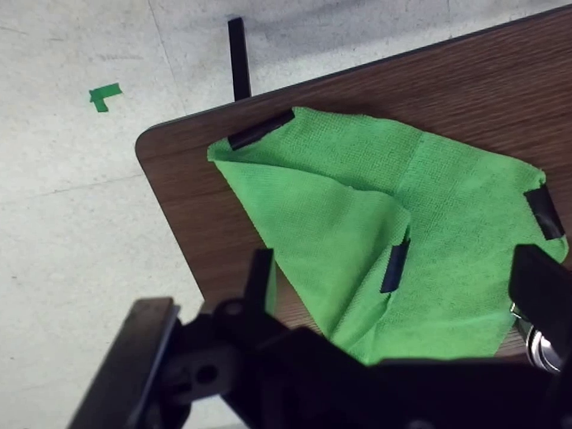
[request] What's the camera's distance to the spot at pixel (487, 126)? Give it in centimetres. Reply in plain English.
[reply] The camera sees the spot at pixel (487, 126) at a depth of 29.5 centimetres.
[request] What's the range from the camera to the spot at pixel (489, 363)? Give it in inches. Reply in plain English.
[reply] In camera coordinates, the spot at pixel (489, 363) has a depth of 3.7 inches.
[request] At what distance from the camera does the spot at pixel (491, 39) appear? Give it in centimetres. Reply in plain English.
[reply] The z-distance from the camera to the spot at pixel (491, 39) is 27.2 centimetres.
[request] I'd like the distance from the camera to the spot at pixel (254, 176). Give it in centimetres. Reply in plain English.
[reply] From where the picture was taken, the spot at pixel (254, 176) is about 31.0 centimetres away.
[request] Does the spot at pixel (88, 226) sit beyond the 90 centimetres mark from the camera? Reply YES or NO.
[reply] YES
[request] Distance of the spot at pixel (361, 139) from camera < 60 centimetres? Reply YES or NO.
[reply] YES
